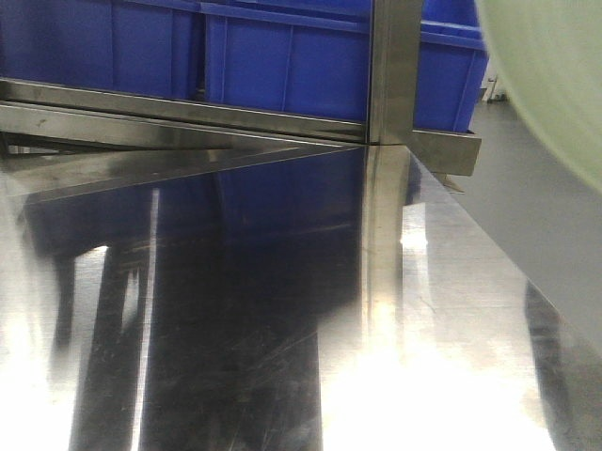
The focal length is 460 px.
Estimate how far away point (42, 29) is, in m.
0.793
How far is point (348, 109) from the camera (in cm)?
77.1
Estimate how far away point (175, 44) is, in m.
0.804
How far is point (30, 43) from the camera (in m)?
0.800
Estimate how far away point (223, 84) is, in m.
0.753
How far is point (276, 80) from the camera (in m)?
0.755
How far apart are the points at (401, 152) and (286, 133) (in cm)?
18.6
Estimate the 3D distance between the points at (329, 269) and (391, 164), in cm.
38.9
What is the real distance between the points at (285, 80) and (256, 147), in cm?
12.8
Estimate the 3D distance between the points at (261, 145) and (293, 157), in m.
0.070
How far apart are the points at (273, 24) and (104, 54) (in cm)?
31.9
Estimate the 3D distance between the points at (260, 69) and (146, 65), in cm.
22.6
